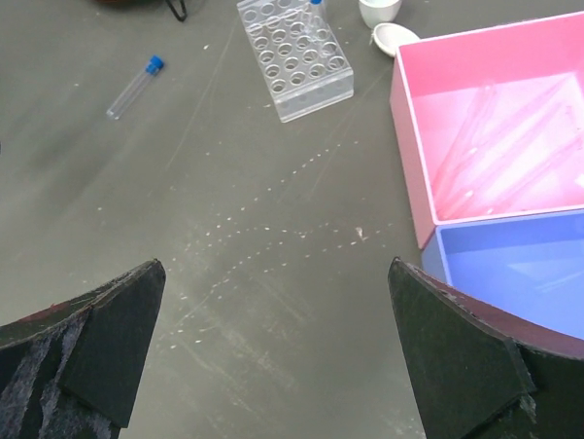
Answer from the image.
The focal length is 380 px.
Q: What depth would a depth sensor at the camera report for pixel (399, 169)?
A: Approximately 33.8 cm.
Q: Give the depth of pixel (154, 122) relative to the camera.
A: The depth is 40.0 cm.
Q: Say the depth of pixel (462, 101).
A: I'd estimate 34.6 cm.
